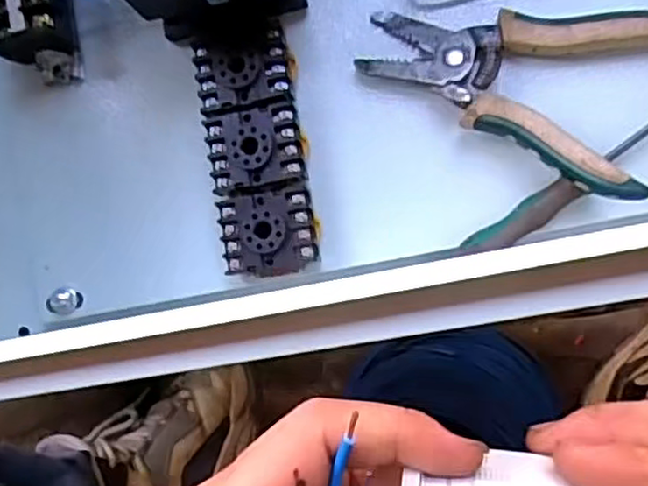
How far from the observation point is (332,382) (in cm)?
67.9

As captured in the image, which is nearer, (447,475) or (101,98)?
(447,475)

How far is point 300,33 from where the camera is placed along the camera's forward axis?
1.280 ft

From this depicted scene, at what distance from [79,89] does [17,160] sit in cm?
5.7

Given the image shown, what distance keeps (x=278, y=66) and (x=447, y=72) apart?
89 mm

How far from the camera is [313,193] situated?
38.5cm

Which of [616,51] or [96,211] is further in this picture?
[96,211]

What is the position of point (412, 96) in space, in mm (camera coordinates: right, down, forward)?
(47, -79, 382)

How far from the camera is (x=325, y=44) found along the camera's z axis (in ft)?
1.276

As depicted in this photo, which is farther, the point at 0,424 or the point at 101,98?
the point at 0,424

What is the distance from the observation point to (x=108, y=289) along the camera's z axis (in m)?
0.402

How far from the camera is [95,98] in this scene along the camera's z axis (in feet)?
1.338

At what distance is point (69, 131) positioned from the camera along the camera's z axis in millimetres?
408

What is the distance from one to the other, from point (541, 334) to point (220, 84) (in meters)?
0.407

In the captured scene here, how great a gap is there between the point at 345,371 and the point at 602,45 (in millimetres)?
404

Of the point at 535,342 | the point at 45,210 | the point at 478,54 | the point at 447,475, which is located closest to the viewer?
the point at 447,475

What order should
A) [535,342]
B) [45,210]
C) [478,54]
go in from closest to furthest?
[478,54] < [45,210] < [535,342]

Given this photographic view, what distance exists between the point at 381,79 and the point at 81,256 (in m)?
0.203

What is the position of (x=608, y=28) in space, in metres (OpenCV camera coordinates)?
(0.139, -0.105, 0.357)

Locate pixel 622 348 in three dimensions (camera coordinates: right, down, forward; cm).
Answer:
(25.8, 9.3, 61.1)

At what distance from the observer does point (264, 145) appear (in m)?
0.366

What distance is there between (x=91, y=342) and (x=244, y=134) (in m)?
0.183

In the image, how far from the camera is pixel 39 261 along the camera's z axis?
0.403m
